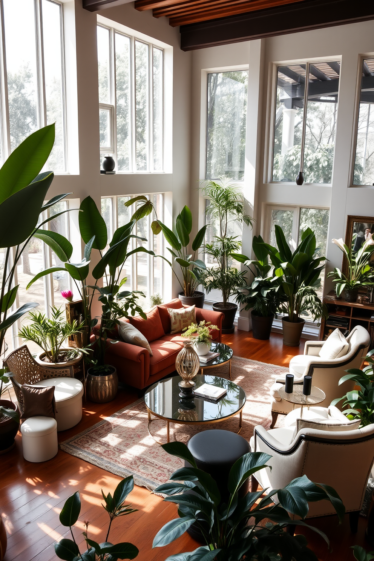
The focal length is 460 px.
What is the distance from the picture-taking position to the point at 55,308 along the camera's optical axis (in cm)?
556

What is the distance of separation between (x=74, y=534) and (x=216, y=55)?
7.36m

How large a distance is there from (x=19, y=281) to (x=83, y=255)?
93 centimetres

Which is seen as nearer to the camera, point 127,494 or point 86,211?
point 127,494

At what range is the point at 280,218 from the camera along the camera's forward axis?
8008 millimetres

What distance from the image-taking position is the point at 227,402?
15.5ft

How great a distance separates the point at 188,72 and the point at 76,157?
3369mm

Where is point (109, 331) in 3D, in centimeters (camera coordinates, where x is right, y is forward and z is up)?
(-98, 584, -65)

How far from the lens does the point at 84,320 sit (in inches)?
222

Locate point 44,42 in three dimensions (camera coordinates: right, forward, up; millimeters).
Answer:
(-1680, 5453, 2807)

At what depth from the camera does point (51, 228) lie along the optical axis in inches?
230

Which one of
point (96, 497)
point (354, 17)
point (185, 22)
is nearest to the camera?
point (96, 497)

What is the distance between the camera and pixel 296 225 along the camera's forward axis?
7816mm

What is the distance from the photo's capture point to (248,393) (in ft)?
19.0

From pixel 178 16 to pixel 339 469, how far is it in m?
6.80

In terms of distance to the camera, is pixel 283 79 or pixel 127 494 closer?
pixel 127 494

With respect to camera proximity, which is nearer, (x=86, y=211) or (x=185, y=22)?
(x=86, y=211)

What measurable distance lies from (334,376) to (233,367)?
201 centimetres

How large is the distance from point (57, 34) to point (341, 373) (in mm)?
5116

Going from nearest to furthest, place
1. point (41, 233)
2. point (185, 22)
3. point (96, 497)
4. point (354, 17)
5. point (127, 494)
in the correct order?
point (127, 494) < point (96, 497) < point (41, 233) < point (354, 17) < point (185, 22)

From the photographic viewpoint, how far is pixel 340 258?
7289mm

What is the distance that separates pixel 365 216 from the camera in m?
7.00

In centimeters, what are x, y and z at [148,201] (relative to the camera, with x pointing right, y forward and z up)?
(-54, 655, 111)
